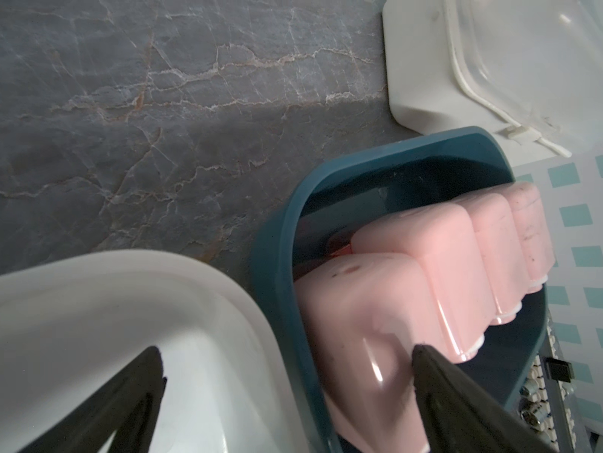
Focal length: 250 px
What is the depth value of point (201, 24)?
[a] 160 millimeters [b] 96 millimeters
a
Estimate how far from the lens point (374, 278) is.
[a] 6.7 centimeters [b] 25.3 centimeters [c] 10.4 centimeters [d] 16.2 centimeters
c
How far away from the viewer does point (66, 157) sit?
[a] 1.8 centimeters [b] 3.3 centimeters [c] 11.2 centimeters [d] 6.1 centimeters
c
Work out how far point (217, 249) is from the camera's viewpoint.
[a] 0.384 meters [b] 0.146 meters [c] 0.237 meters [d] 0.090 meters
b
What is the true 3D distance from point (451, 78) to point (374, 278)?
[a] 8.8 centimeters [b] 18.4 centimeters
b
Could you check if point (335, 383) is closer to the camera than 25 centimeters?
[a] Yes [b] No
a
